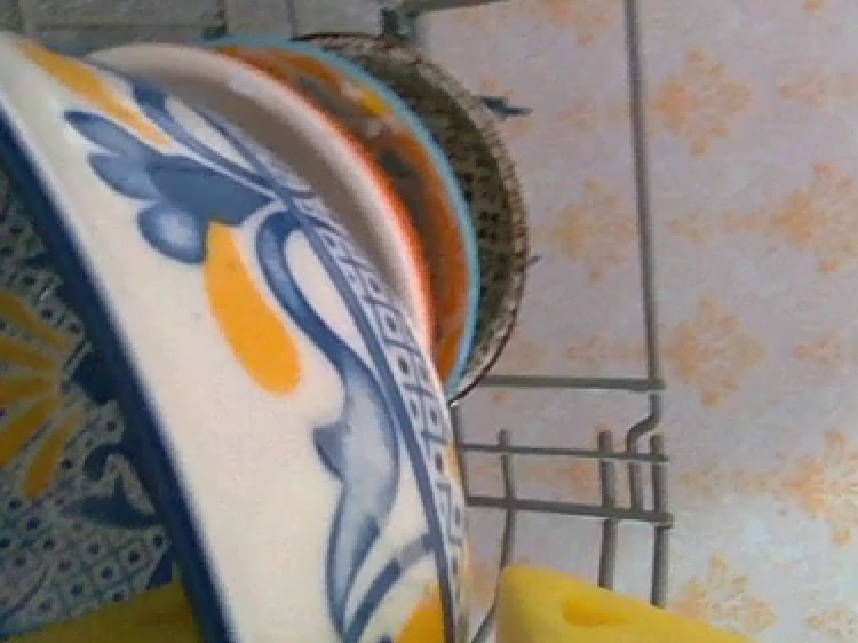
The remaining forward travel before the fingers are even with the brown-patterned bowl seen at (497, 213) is 15 centimeters.
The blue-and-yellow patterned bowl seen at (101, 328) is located 5 centimeters from the end effector's fingertips.
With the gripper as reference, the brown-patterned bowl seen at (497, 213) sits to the right.
